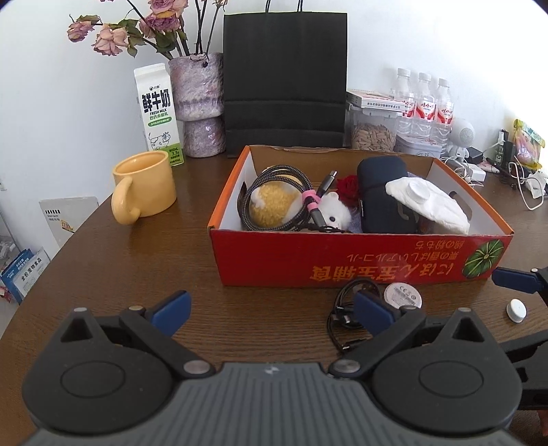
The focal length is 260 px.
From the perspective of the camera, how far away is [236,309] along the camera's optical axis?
227 mm

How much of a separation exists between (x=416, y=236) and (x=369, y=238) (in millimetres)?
44

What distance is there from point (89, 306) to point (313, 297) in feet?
0.790

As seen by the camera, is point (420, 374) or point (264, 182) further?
point (264, 182)

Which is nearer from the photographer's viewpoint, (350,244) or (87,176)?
(350,244)

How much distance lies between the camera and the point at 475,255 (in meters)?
0.207

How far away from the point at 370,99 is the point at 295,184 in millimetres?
285

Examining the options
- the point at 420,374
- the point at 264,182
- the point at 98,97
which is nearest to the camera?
the point at 420,374

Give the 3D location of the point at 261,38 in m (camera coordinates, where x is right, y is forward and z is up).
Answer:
(-0.022, 0.409, 0.380)

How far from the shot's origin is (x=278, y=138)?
0.522 meters

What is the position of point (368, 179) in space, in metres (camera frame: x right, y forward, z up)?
(0.127, 0.318, 0.065)

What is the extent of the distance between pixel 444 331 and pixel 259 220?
0.241 m

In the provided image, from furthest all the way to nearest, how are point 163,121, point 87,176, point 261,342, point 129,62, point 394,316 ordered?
point 87,176
point 129,62
point 163,121
point 261,342
point 394,316

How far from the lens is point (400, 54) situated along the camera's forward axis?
466mm

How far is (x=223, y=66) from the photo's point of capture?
1.453ft

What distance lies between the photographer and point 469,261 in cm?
21.3

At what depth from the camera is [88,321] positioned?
71 millimetres

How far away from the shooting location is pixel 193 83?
448mm

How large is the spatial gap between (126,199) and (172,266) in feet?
0.392

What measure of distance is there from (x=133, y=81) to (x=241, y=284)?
656 millimetres

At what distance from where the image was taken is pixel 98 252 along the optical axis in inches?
11.57

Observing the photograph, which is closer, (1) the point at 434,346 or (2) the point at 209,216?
(1) the point at 434,346

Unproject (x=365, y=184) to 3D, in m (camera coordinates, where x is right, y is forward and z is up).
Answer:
(0.123, 0.318, 0.059)
